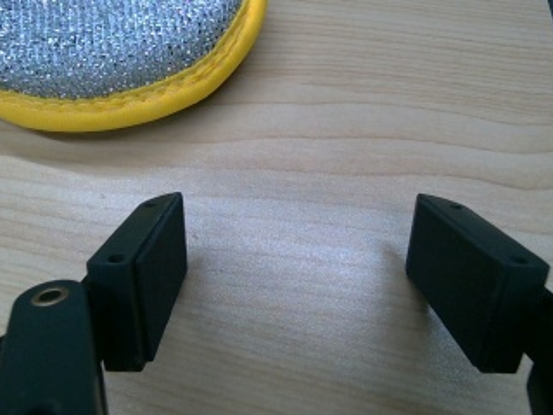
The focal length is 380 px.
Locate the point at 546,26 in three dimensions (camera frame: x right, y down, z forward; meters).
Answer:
(0.115, -0.077, 0.162)

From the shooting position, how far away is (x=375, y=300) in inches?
4.16

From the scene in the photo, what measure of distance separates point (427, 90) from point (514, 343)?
10.2 centimetres

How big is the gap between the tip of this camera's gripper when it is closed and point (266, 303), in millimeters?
24

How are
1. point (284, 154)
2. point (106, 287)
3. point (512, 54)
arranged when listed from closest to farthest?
point (106, 287) → point (284, 154) → point (512, 54)

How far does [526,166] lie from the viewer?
0.13 meters

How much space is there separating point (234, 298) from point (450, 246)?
57mm

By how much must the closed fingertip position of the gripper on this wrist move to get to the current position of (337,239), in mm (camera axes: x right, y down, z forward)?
(12, 3, 1)

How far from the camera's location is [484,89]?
144 millimetres

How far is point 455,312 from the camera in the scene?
0.08 meters

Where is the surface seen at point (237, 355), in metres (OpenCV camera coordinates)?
(-0.010, 0.038, 0.097)

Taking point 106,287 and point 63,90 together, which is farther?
point 63,90

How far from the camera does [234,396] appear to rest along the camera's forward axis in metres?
0.09

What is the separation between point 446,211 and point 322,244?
39 mm

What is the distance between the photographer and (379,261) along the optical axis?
11.1cm

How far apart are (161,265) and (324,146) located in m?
0.07

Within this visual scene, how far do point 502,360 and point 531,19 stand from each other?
16.0cm

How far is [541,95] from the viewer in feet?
0.47

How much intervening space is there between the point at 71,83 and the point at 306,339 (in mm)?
98

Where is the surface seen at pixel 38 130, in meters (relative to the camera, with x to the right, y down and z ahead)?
(-0.082, -0.027, 0.127)

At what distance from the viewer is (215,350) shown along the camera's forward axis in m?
0.10

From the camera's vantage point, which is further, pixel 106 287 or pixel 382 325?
pixel 382 325

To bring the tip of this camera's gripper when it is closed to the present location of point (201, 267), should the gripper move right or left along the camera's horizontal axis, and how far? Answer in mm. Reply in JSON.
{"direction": "left", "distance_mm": 28}

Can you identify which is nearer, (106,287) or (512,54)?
(106,287)

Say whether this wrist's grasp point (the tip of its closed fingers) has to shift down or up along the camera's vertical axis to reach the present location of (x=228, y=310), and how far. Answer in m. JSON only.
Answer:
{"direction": "down", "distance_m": 0.022}

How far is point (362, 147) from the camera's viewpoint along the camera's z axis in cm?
12.9

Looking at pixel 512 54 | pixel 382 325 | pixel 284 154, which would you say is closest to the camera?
pixel 382 325
